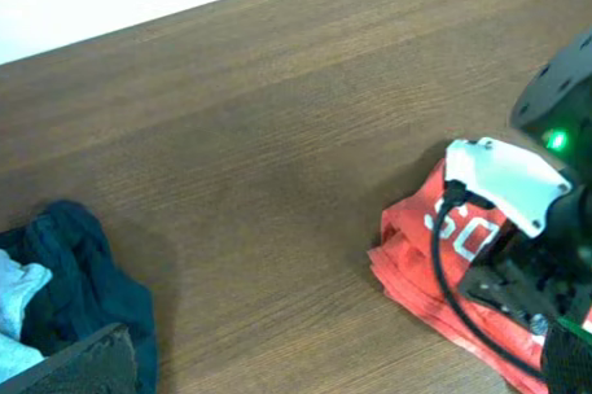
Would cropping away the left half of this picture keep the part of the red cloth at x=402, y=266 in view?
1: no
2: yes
2

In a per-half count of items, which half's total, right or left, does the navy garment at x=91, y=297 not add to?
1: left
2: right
2

